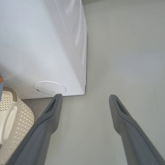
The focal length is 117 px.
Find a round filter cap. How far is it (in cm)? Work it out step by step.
Position in the image: (49, 88)
Endpoints: (33, 85), (66, 91)
Apparent size = sqrt((66 - 33)^2 + (91 - 85)^2) = 34 px
Real size: about 10.6 cm
Depth = focal length * real size / apparent size = 117 * 10.6 / 34 = 36.5 cm
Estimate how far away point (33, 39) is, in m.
0.226
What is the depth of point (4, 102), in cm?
43.5
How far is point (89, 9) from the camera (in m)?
0.775
